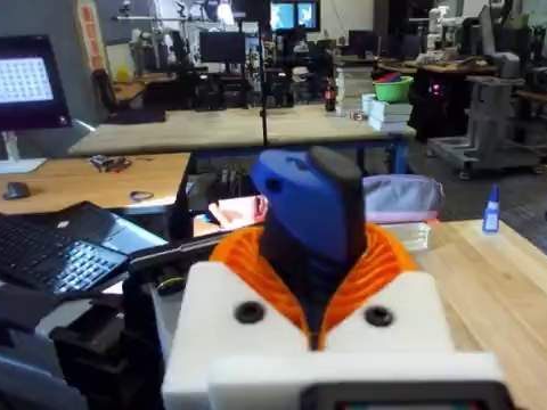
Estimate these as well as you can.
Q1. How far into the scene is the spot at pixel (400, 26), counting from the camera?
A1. 5.19 m

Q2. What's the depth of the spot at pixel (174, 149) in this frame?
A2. 1.95 m

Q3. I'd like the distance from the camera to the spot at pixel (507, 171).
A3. 3.52 m

